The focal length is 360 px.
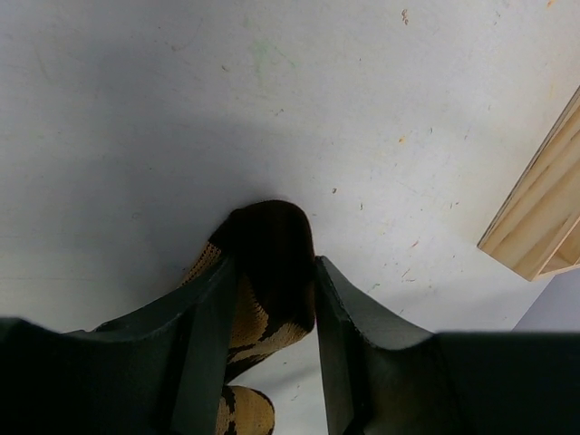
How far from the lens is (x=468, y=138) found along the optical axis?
207 mm

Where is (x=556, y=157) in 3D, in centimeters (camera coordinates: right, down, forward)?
(20.2, -4.7, 26.4)

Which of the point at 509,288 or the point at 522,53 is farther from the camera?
the point at 509,288

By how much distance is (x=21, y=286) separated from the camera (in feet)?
0.360

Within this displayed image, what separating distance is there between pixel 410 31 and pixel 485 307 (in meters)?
0.403

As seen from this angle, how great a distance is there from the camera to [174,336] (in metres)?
0.071

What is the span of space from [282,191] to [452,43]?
10.2 centimetres

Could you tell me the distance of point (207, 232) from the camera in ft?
0.455

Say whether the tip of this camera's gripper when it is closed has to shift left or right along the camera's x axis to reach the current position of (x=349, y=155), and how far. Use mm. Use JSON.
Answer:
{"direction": "right", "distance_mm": 33}

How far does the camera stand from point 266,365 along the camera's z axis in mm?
220

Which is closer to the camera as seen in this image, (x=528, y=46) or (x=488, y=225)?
(x=528, y=46)

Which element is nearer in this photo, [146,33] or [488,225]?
[146,33]

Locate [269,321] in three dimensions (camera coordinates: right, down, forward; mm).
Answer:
(-8, 44, 155)

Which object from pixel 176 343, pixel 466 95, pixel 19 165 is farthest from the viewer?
pixel 466 95

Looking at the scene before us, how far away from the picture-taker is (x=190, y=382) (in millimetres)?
80

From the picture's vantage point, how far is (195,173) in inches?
4.82

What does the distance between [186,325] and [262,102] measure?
0.079 metres

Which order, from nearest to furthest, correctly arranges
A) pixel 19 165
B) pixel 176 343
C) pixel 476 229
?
pixel 176 343 → pixel 19 165 → pixel 476 229

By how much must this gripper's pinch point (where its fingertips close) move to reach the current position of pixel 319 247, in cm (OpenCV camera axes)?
(2.2, -0.3, 3.5)

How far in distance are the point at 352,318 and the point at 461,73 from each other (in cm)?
14.9

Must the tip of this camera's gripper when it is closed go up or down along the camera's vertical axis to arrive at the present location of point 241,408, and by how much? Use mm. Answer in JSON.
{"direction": "down", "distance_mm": 68}

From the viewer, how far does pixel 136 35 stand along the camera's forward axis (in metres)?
0.092

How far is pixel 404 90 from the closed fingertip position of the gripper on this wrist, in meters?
0.095

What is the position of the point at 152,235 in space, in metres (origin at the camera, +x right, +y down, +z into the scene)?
(-0.048, 0.005, 0.126)

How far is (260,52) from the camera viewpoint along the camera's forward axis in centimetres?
11.2

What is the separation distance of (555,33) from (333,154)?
0.160 m

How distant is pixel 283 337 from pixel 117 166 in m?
0.106
